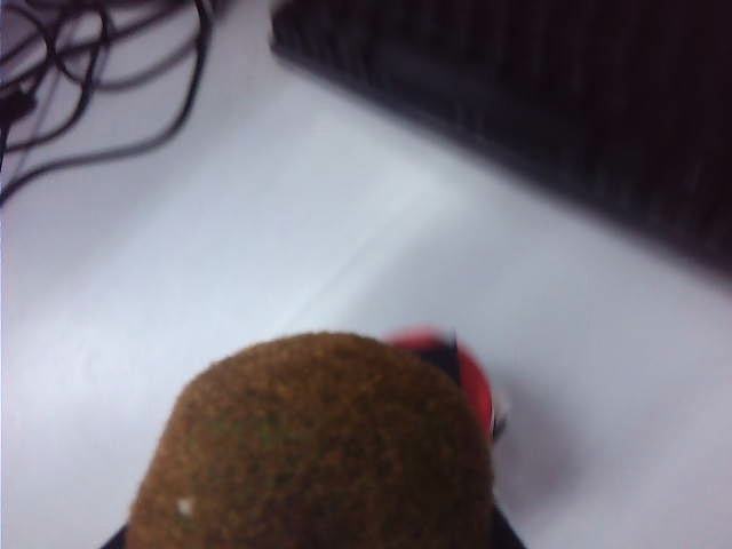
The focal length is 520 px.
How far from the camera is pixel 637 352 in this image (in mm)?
221

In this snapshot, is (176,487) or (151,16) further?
(151,16)

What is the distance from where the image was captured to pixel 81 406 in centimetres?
26.9

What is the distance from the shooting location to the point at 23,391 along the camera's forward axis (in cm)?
27.9

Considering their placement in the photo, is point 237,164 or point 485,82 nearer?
point 485,82

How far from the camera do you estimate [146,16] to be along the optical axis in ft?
1.17

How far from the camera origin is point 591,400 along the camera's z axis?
219mm

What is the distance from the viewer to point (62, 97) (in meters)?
0.35

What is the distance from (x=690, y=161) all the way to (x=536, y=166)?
2.30 inches

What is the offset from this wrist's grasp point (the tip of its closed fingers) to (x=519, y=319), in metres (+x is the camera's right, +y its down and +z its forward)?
(0.076, -0.016, 0.140)

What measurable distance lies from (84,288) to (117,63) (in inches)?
6.24

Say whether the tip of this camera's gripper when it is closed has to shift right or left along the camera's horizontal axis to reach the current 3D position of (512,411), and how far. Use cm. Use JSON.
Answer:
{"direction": "right", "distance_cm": 6.9}

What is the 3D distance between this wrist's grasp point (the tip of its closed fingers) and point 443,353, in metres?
0.10

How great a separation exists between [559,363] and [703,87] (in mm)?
124

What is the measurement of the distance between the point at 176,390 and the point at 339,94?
0.601 feet

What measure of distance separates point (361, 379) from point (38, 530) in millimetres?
265

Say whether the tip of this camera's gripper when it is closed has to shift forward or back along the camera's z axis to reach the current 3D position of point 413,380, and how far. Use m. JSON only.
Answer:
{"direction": "back", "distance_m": 0.019}

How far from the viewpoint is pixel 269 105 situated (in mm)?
307

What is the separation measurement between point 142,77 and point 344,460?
0.34 metres

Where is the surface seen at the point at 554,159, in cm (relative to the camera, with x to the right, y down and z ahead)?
(7.9, -4.9, 22.6)

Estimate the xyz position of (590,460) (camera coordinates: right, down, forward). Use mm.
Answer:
(89, 76, 212)

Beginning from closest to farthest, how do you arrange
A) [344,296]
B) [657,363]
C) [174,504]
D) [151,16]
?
[174,504] < [657,363] < [344,296] < [151,16]

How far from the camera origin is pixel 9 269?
30.9 cm

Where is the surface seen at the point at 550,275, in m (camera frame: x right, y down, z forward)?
(0.082, 0.001, 0.239)

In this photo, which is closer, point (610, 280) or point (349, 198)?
point (610, 280)

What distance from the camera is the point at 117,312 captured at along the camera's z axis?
0.28 metres

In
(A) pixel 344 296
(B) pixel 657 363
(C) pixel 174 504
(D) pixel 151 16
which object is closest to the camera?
(C) pixel 174 504
